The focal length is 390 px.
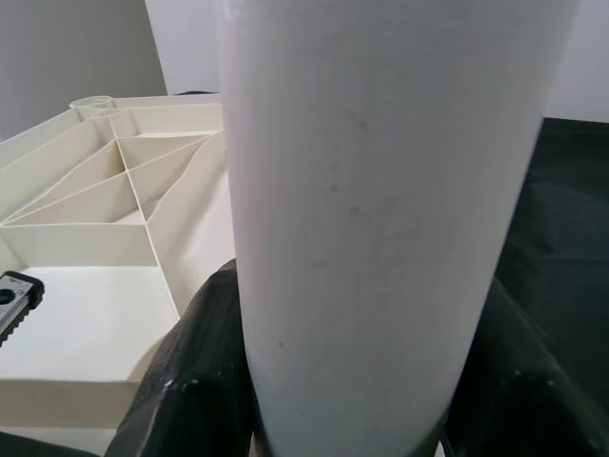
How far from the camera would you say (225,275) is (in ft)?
0.23

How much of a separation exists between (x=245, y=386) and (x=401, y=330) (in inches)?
1.03

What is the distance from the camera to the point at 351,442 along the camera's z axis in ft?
0.18

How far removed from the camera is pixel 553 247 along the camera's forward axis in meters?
0.27

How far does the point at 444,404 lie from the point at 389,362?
16 millimetres

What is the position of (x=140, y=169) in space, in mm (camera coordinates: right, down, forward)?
(-148, -48, 343)

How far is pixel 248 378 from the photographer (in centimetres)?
6.0

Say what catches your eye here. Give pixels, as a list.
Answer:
- leg [371, 190]

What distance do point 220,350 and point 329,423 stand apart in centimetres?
1.9

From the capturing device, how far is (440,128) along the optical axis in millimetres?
45

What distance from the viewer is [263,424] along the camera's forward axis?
6.2cm

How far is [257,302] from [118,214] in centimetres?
31.6

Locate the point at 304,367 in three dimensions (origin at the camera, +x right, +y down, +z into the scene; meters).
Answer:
(0.000, 0.020, 0.053)

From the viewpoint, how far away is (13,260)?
0.27 m

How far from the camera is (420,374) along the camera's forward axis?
0.173 feet
